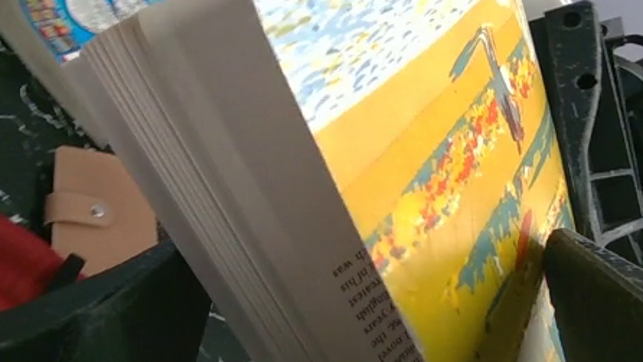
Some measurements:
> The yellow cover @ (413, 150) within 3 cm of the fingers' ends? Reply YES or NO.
NO.
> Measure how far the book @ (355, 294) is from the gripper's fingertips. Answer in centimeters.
6.0 cm.
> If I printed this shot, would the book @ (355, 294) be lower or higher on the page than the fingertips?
Lower.
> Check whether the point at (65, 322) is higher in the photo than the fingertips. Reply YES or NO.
NO.
